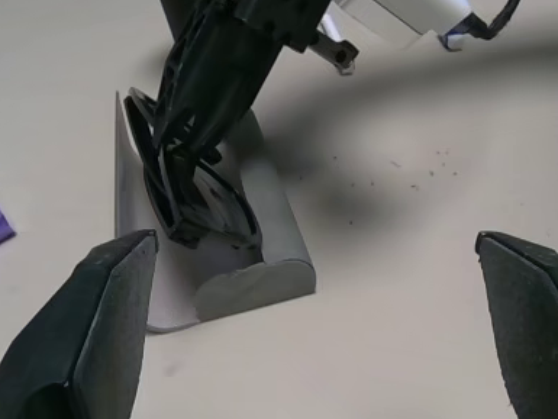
Prompt: Give me the direct distance from pixel (x=7, y=77) to pixel (x=212, y=393). In cm, please. Roughly is fine. Format: JSON
Response: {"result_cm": 41}

Prompt: Find the distance between pixel (x=336, y=366) and the camera. In cm, please. Roughly is fine. Format: JSON
Response: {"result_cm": 23}

Prompt: So how far is pixel (x=0, y=38) from pixel (x=336, y=366)? In cm, please. Roughly is fine. Format: JSON
Response: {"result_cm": 55}

Prompt: I want to know how far pixel (x=212, y=393) is from the camera. In cm, please. Roughly is fine. Format: JSON
Response: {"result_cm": 23}

Prompt: How far would I have to move to get from pixel (x=122, y=23) to pixel (x=474, y=84) in a straight line? In cm, please. Roughly is fine. Format: JSON
Response: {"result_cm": 37}

Prompt: How far away does pixel (x=122, y=23) sit from the point where this was shot? In cm, please. Roughly is fine. Format: JSON
Response: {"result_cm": 58}

Prompt: Need the farther of pixel (x=7, y=77) and pixel (x=474, y=84) from the camera. Format: JSON
Response: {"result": "pixel (x=7, y=77)"}

